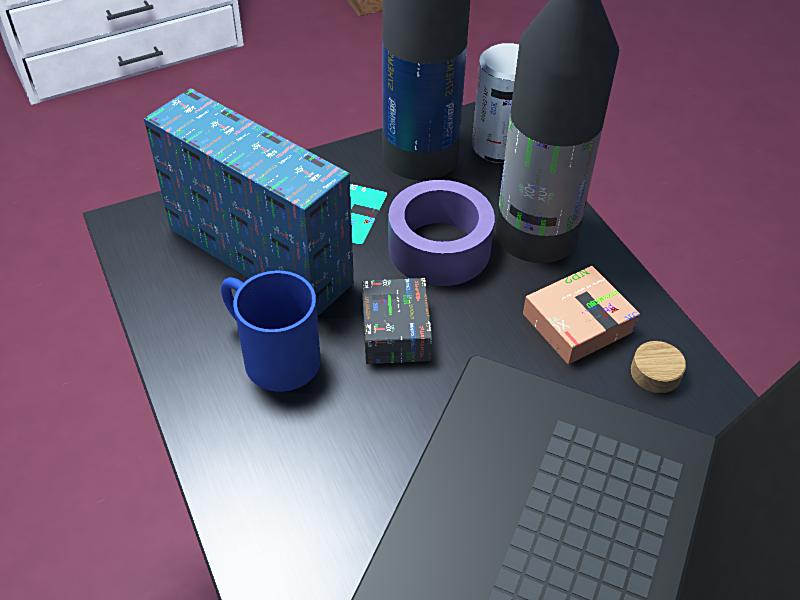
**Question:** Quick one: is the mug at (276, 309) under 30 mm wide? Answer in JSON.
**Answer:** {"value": false}

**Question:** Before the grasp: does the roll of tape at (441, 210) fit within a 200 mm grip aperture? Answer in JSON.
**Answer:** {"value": true}

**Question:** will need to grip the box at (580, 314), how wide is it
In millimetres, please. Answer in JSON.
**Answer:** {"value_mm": 87}

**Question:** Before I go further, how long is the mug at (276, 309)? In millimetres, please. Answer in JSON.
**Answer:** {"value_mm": 110}

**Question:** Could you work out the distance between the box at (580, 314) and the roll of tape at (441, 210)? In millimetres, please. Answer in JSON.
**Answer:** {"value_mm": 198}

